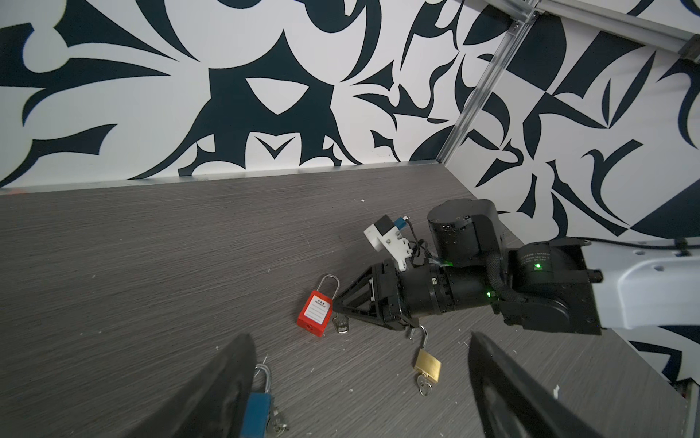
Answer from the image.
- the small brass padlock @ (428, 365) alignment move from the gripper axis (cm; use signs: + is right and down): (10.2, 25.4)
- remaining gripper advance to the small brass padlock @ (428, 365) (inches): 6.1
